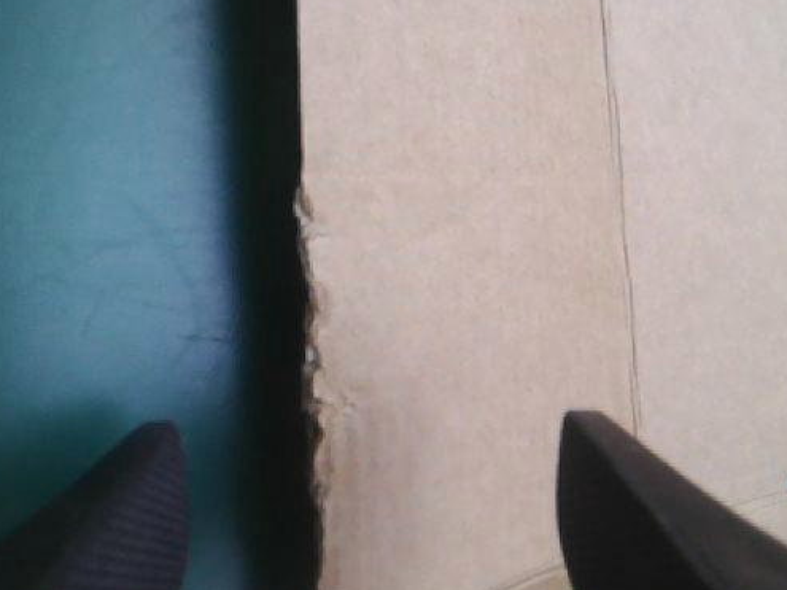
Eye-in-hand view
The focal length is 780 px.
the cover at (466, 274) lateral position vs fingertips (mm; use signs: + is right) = +20
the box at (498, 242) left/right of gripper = right
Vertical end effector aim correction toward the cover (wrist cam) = up
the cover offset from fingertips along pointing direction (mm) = 52
